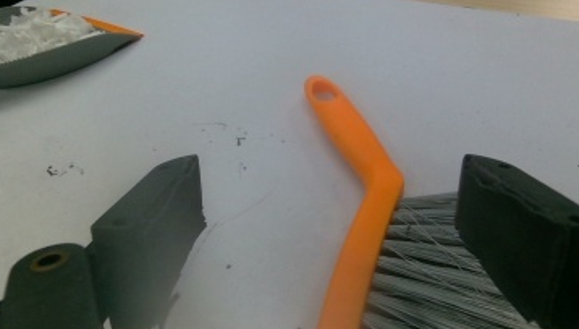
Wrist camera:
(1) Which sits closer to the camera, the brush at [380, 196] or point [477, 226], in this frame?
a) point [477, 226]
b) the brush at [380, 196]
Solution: a)
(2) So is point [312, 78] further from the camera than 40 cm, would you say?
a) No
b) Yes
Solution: a)
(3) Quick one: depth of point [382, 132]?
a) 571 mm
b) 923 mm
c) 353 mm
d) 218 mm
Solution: d)
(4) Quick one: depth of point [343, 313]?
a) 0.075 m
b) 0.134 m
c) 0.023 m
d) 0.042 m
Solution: b)
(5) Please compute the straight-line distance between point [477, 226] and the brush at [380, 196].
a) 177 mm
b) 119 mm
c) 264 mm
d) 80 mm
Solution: d)
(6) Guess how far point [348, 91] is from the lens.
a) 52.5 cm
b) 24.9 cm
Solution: b)
